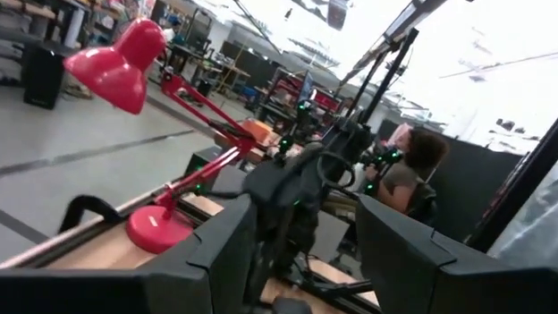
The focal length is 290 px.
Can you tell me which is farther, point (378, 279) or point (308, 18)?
point (308, 18)

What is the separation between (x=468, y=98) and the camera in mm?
4572

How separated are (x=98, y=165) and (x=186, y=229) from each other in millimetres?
2290

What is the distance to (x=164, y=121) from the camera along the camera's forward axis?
4583 millimetres

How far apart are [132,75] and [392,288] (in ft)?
1.562

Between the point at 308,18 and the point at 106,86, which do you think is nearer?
the point at 106,86

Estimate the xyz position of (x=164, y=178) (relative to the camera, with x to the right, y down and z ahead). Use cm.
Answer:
(-112.8, 21.3, 286.3)

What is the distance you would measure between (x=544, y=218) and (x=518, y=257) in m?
0.358

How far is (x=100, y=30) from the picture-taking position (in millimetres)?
5264

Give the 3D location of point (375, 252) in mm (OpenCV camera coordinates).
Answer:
(29, 29, 87)

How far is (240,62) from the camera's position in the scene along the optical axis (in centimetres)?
561.1

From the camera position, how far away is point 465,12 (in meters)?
3.603

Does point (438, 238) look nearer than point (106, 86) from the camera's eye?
Yes

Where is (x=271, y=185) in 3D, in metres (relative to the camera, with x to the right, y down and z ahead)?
(-0.009, 0.032, 0.323)

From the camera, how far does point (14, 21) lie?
320.9 cm

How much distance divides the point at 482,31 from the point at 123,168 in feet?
15.085

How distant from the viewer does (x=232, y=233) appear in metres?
0.073

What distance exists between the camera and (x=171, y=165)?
3190 mm

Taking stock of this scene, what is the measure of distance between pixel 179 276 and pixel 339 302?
2.530 feet

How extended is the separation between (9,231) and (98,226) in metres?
1.451

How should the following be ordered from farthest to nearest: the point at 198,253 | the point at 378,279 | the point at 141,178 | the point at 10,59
the point at 10,59, the point at 141,178, the point at 378,279, the point at 198,253

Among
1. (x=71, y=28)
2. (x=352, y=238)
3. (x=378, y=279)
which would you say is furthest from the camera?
(x=71, y=28)

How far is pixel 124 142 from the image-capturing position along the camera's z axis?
10.510ft
